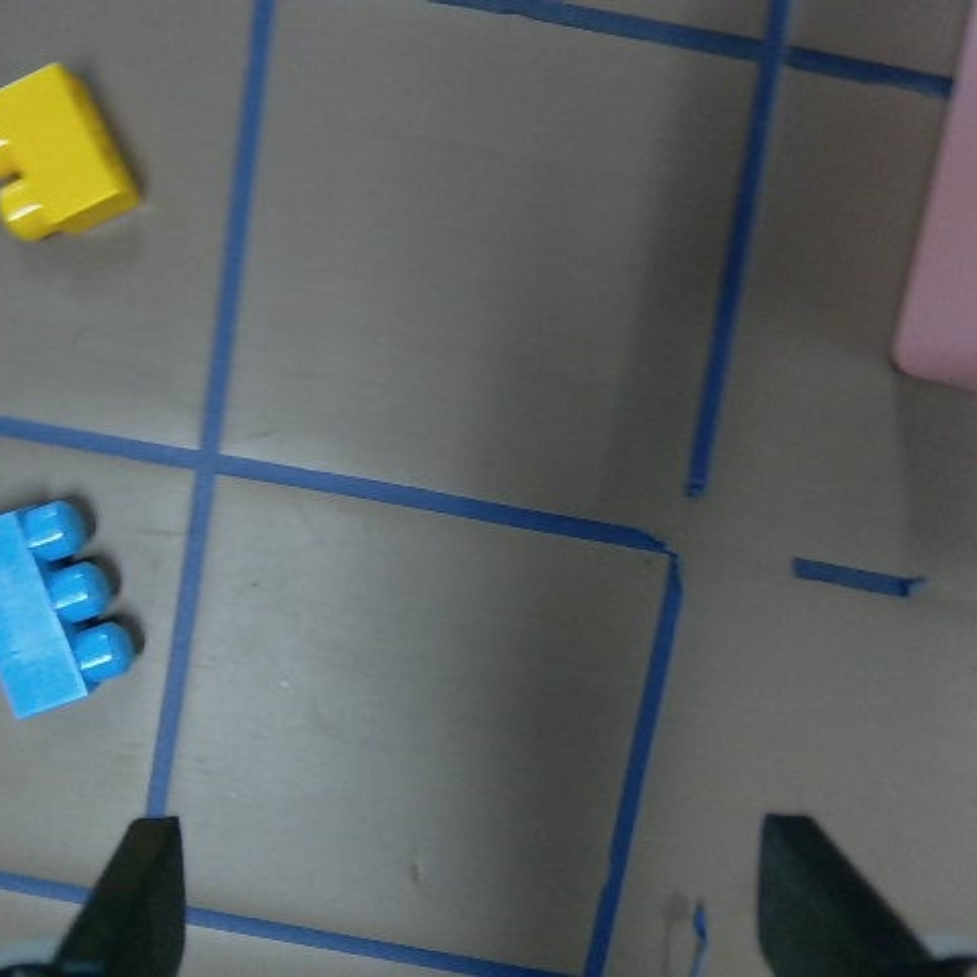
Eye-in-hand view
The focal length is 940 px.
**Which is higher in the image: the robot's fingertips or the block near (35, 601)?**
The block near (35, 601).

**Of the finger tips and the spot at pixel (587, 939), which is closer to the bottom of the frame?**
The spot at pixel (587, 939).

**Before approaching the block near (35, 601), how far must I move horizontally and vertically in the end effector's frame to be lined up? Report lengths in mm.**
Left: 189 mm / down: 26 mm.

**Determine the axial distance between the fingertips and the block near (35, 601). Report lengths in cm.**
28.4 cm.

